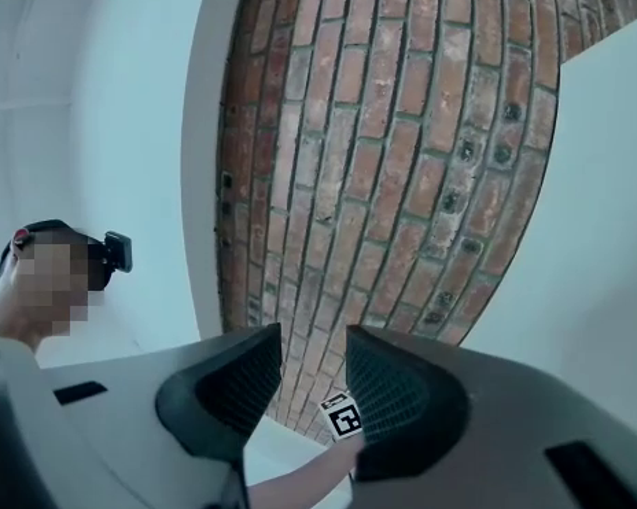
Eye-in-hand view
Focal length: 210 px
In this image, the depth of the surface at <396, 106> is roughly 29.1 centimeters.
Looking through the camera, the surface at <187, 314> is about 57.5 centimeters away.
Along the camera's viewing axis, the surface at <225, 85> is 37.6 centimeters out.
The surface at <478, 258> has a depth from the camera of 34.0 centimeters.
In this image, the depth of the surface at <375, 406> is roughly 9.1 centimeters.
Seen from the camera, the surface at <477, 151> lies at a depth of 27.3 centimeters.
The distance between the lens and the surface at <245, 161> is 45.0 centimeters.
